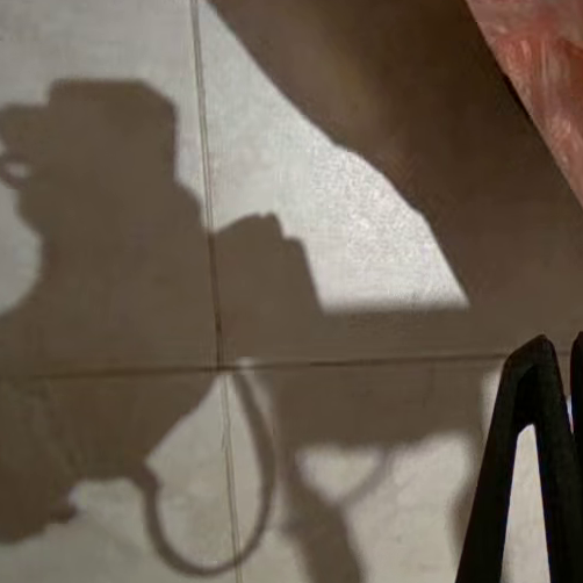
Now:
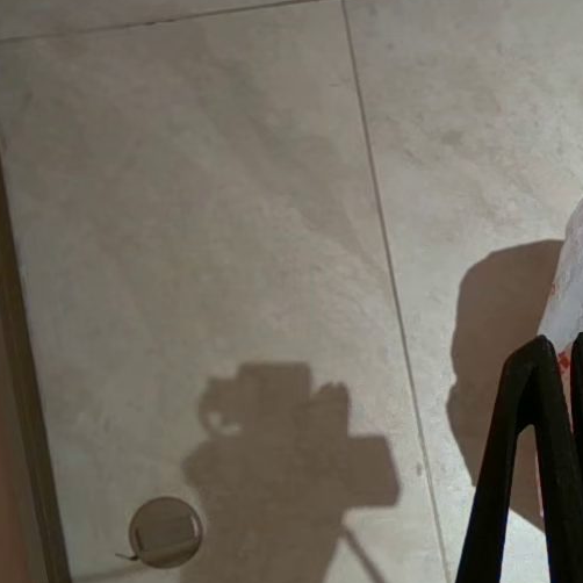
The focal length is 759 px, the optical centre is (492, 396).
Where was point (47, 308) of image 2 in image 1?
out of view
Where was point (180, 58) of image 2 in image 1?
out of view
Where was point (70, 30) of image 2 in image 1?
out of view
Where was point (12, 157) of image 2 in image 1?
out of view
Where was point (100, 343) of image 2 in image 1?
out of view
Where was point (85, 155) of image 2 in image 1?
out of view
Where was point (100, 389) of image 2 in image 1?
out of view
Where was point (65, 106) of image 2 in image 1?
out of view
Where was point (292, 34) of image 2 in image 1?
out of view
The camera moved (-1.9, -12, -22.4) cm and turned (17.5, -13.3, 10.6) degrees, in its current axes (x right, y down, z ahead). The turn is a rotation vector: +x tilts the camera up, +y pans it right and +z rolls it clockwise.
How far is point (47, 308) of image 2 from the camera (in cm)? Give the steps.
Match in image 1: out of view, so can't triangulate
Depth by eye ≈ 62.5 cm
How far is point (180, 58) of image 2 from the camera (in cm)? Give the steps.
Match in image 1: out of view, so can't triangulate
Depth by eye ≈ 64.4 cm
